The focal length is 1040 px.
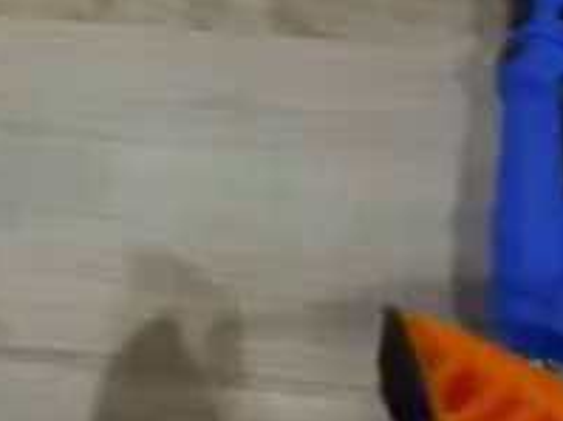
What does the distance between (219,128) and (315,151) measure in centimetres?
3.8

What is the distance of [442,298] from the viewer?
402 millimetres

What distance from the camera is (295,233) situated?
0.404m

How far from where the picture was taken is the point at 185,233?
0.403 m

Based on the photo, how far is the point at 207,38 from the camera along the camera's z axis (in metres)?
0.414

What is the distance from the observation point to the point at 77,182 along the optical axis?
40.5 cm

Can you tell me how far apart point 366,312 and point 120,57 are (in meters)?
0.139

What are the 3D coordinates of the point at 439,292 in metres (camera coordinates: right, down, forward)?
(0.058, 0.032, 0.402)

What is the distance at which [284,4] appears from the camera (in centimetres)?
41.6

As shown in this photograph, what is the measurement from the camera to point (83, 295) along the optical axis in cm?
39.9

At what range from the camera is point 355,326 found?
0.400 m

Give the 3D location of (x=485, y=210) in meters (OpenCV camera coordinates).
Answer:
(0.075, 0.001, 0.407)

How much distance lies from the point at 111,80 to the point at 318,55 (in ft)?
0.267

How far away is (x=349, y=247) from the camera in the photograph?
404mm

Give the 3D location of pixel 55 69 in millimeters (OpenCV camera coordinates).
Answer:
(-91, -57, 411)

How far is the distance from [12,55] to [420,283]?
18.4cm
